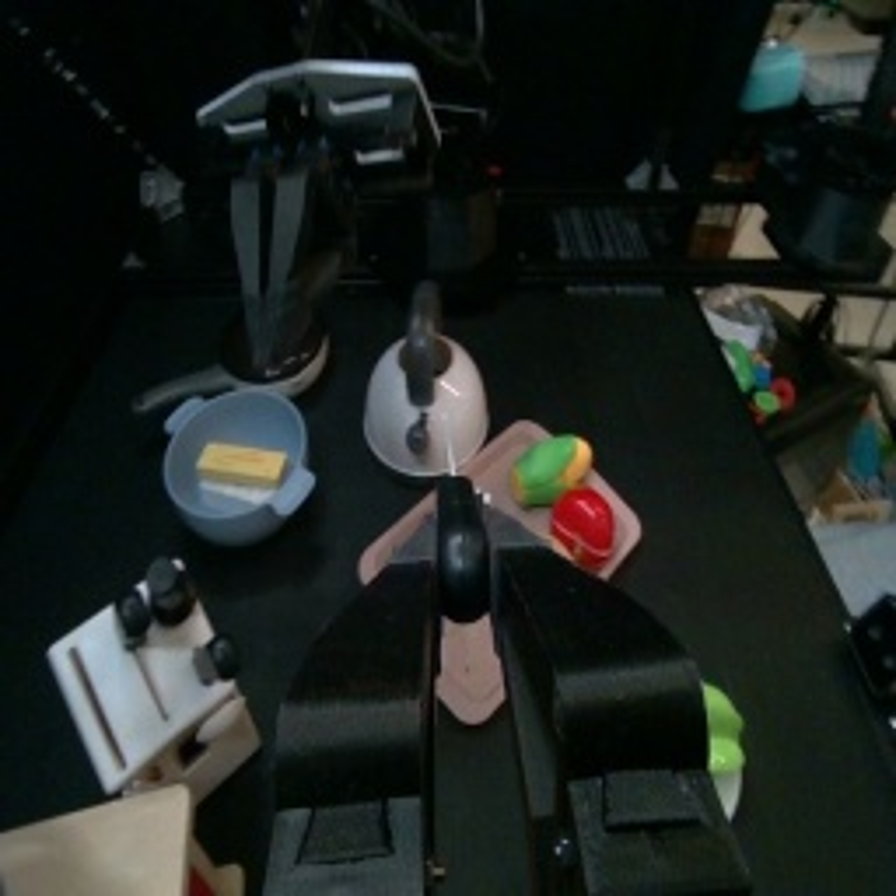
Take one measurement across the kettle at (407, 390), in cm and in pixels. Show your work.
Real size ≈ 10.4 cm
Edges: (365, 411), (469, 361)
Apparent size = √((469 - 365)² + (411 - 361)²) = 115 px
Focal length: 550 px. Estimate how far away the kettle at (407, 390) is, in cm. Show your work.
Depth = focal length × real size / apparent size = 550 × 10.4 / 115 = 49.7 cm
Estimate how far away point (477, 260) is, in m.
0.68
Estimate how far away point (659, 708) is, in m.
0.07
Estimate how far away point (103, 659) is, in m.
0.28
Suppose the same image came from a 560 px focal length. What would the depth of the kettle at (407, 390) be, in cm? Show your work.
Depth = focal length × real size / apparent size = 560 × 10.4 / 115 = 50.6 cm
